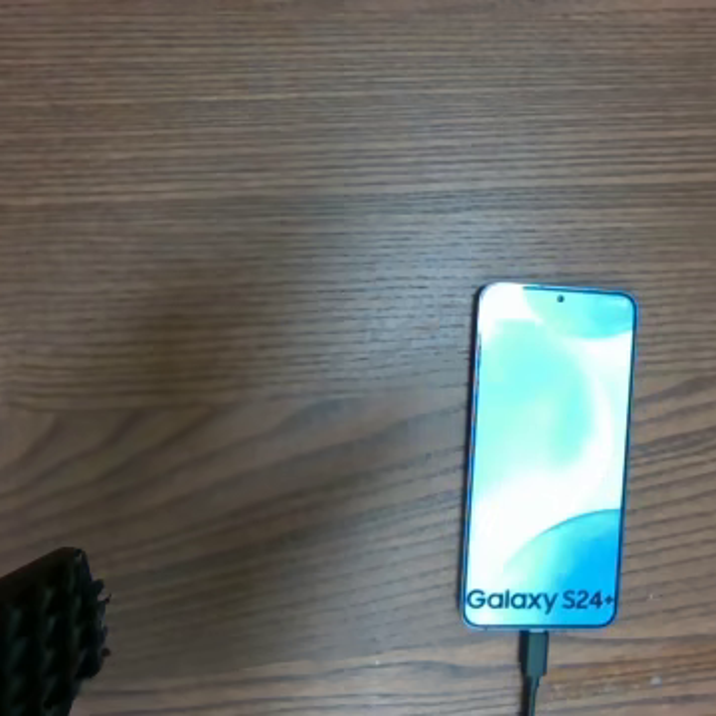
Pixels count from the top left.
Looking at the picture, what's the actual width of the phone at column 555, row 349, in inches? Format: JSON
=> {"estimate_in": 2.9}
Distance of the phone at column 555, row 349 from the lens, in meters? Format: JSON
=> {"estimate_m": 0.294}
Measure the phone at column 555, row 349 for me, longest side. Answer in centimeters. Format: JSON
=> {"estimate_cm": 15.7}
